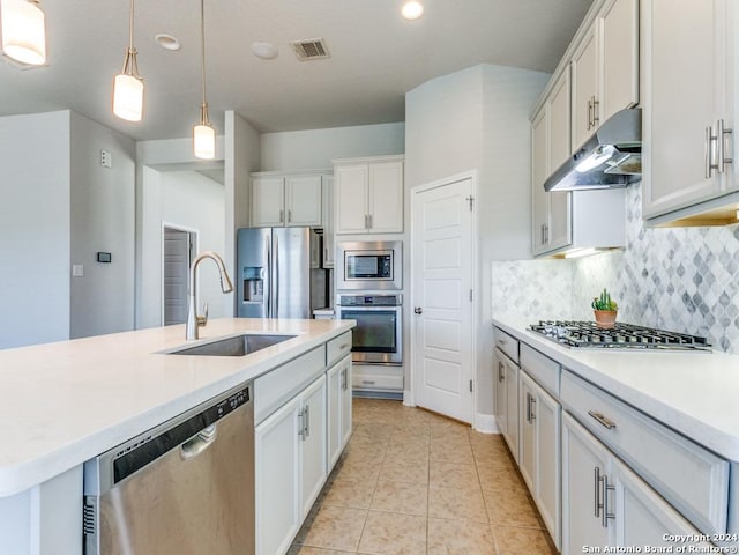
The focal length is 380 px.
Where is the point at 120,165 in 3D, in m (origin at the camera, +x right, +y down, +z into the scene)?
(-3.07, -1.37, 4.71)

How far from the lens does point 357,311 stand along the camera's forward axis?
388 centimetres

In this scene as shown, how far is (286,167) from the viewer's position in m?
4.73

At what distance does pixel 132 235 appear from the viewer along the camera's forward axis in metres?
4.88

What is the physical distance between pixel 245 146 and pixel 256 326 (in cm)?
280

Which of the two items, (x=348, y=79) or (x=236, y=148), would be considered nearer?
(x=348, y=79)

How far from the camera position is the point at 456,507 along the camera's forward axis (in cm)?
200

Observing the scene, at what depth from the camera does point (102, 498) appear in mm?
691

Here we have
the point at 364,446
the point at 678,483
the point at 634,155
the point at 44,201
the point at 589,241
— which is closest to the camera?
the point at 678,483

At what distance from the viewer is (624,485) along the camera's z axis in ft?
3.42

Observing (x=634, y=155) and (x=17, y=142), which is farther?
(x=17, y=142)

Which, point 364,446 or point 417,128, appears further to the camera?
point 417,128

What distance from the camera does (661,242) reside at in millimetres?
1839

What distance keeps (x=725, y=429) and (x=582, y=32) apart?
7.01ft

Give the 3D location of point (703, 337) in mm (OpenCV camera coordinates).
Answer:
(1348, 240, 1542)

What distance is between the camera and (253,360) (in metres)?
1.27

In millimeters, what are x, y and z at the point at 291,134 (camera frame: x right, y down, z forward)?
(-959, -1754, 4703)

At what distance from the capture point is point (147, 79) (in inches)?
136

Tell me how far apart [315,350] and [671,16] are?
1882 millimetres

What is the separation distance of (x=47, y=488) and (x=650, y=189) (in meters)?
1.85

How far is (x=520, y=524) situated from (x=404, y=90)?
11.5ft

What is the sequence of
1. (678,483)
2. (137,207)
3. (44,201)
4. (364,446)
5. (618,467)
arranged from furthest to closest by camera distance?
(137,207), (44,201), (364,446), (618,467), (678,483)

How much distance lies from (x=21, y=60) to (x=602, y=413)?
225 cm
